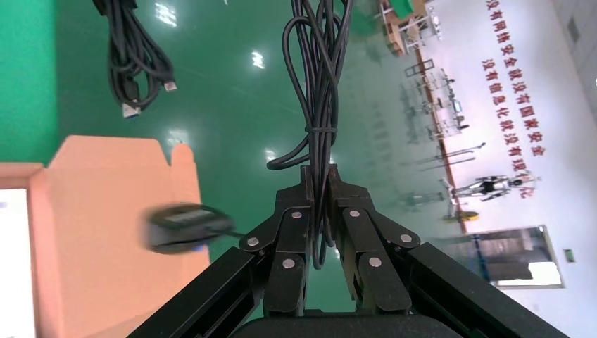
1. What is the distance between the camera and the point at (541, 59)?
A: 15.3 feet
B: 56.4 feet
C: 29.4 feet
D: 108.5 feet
A
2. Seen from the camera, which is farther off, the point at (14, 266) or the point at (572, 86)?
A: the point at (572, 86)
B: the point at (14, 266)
A
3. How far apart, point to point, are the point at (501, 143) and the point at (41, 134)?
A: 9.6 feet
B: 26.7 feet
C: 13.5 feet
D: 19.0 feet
D
